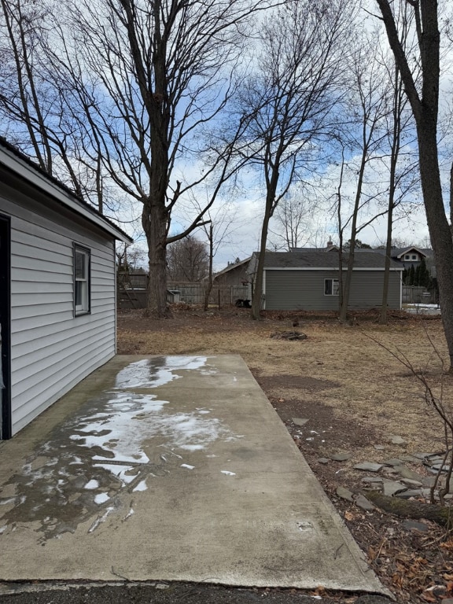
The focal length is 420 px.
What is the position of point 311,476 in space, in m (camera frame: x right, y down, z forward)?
(0.65, 1.34, 3.20)

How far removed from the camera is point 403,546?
234cm

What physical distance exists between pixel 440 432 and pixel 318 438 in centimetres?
138

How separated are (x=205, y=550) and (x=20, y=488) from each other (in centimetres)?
149

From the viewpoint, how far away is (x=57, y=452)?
11.8 feet

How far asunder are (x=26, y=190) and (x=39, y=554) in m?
3.39

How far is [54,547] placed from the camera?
2.25 m

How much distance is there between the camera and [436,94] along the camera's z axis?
279 inches

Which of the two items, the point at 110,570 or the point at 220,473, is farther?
the point at 220,473

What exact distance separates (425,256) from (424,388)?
45.9m

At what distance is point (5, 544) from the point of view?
2.28 meters

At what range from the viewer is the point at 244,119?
17938mm

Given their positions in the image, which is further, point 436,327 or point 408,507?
point 436,327

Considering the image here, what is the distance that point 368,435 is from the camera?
14.5 feet

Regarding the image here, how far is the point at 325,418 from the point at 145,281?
21.5m

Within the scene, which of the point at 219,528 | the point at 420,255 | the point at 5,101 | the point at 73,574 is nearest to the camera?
the point at 73,574

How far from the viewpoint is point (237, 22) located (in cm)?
1401

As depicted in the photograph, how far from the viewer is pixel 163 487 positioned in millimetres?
2973

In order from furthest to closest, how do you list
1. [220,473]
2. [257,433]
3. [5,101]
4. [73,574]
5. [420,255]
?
[420,255]
[5,101]
[257,433]
[220,473]
[73,574]

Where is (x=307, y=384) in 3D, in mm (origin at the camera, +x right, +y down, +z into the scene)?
(1363, 1389, 7023)

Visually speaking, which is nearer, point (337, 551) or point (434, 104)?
point (337, 551)

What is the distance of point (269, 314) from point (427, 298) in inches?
851

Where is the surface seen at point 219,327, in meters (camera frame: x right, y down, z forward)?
(-0.30, 1.04, 16.92)
